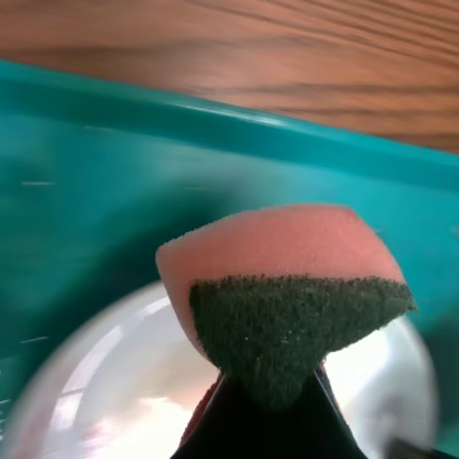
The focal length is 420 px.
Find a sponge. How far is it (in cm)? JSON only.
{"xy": [282, 276], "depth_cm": 7.4}
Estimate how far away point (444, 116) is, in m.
0.195
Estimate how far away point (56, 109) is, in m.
0.143
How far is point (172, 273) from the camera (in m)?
0.084
